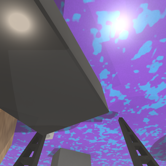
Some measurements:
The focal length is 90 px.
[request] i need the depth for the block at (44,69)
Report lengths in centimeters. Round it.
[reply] Around 4 centimetres.
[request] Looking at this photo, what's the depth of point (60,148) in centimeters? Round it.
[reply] Approximately 15 centimetres.
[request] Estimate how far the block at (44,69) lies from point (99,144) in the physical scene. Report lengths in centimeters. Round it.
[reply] Just about 15 centimetres.
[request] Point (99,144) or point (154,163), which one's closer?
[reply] Point (154,163) is in front.
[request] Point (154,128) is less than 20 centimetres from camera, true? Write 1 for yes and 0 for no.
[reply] 1
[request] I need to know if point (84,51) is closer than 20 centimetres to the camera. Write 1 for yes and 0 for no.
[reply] 1
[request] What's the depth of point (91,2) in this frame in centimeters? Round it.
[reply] Depth: 5 centimetres.
